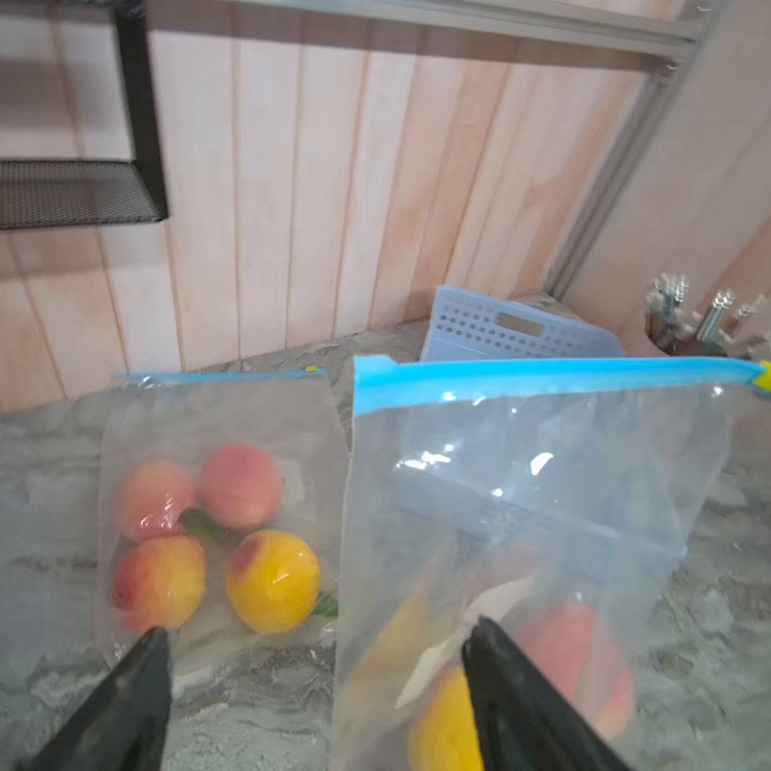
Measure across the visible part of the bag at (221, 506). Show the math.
Real size ~ 30.8 cm
Opposite edges: (217, 667), (226, 374)
Size in pixels = sqrt((226 - 217)**2 + (667 - 374)**2) = 293 px
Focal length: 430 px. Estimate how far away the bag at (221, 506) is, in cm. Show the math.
Distance = focal length * real size / size in pixels = 430 * 30.8 / 293 = 45.2 cm
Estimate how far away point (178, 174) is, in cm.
40.5
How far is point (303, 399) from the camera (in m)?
0.542
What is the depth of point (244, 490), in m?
0.383
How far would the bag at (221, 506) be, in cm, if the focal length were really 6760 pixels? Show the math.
Distance = focal length * real size / size in pixels = 6760 * 30.8 / 293 = 710.6 cm
